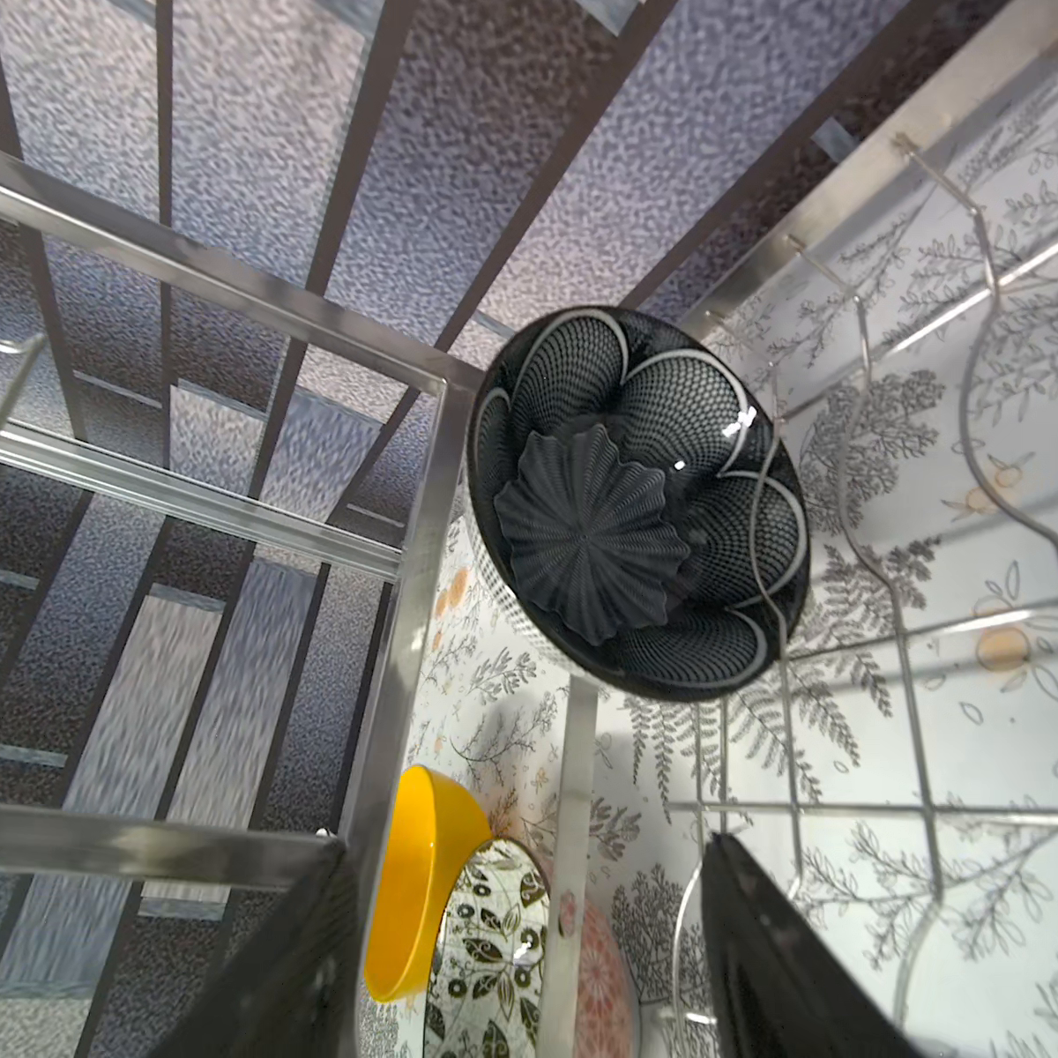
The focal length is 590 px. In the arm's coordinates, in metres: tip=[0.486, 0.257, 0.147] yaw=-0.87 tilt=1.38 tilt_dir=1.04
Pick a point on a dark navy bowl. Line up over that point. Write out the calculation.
Dark navy bowl: at (639, 514)
Where the gripper would land: (993, 950)
Gap right in the picture: about -0.024 m
Gap up in the picture: about 0.121 m
Picture right, in the arm's axes = (cos(yaw), sin(yaw)) = (cos(-0.87), sin(-0.87)) = (0.645, -0.764)
Picture up, in the arm's axes = (-sin(yaw), cos(yaw)) = (0.764, 0.645)
Move = gap right * picture right + gap up * picture up = -0.024 * (0.645, -0.764) + 0.121 * (0.764, 0.645) = (0.077, 0.096) m
Goal = tip + move = (0.486, 0.257) + (0.077, 0.096) = (0.563, 0.353) m
Length of the move = sqrt(0.077^2 + 0.096^2) = 0.123 m
Lined up before moving (within 0.02 m)? 0.123 >= 0.02, so no
